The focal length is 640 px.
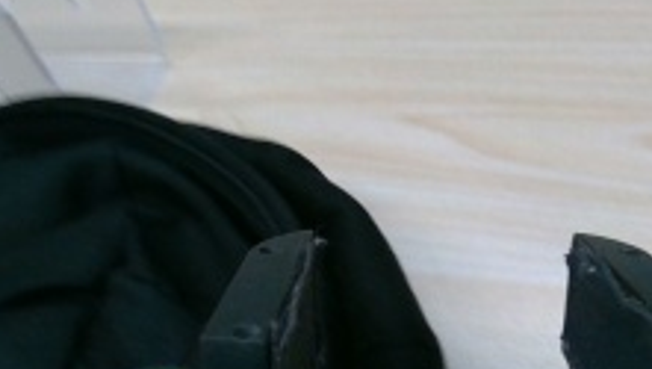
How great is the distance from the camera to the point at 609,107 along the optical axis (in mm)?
238

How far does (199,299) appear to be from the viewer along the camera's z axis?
16.6 centimetres

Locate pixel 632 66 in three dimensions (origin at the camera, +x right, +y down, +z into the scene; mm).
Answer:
(123, -47, 251)

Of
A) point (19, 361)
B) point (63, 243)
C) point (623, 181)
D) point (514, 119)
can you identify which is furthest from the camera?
point (514, 119)

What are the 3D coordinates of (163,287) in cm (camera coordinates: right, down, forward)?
(-3.9, 2.5, 15.7)

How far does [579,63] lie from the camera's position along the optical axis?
25.8 centimetres

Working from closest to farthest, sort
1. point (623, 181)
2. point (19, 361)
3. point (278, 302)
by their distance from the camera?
point (278, 302)
point (19, 361)
point (623, 181)

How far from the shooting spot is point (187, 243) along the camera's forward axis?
0.185 meters

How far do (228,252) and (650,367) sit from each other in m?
0.130

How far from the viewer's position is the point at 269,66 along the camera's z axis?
293 millimetres

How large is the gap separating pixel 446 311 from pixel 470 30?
5.59 inches

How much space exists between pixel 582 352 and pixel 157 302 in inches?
3.89

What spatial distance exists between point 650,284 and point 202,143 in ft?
0.450

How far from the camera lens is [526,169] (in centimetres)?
22.6

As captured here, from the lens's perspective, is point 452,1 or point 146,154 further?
point 452,1

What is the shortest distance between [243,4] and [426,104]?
0.399 ft

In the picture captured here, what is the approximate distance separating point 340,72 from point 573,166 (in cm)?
10.9

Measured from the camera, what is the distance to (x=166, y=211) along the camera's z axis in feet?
0.633

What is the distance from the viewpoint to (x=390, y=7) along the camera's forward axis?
0.307 meters

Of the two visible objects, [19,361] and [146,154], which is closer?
[19,361]

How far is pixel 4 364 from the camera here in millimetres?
134

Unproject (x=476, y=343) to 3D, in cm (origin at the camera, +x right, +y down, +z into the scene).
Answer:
(4.5, 4.8, 18.5)

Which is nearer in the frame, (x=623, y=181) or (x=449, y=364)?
(x=449, y=364)
